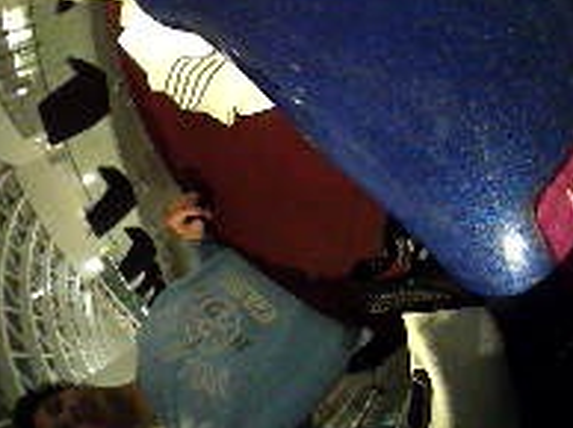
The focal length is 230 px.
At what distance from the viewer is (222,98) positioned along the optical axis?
21.1cm

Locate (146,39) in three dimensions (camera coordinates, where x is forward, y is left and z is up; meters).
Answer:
(0.120, 0.105, 0.132)

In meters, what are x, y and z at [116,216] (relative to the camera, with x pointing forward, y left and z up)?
(2.420, 2.105, -0.133)

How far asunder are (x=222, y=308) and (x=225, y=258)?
0.10m

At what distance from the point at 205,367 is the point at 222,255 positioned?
0.744 feet

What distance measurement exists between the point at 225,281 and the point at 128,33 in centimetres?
43.8

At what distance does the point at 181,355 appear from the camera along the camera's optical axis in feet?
1.24

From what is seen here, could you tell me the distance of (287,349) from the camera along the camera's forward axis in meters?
0.39

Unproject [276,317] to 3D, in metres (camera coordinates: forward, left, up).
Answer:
(0.418, 0.014, -0.192)

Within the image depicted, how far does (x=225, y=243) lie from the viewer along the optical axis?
478 mm

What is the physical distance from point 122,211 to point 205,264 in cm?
278.7

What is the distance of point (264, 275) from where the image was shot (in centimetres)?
46.3

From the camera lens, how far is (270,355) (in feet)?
1.26

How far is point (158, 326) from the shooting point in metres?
0.41

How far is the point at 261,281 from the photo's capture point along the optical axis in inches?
17.57

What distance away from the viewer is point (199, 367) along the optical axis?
366 mm

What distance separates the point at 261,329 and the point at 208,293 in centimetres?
12.6
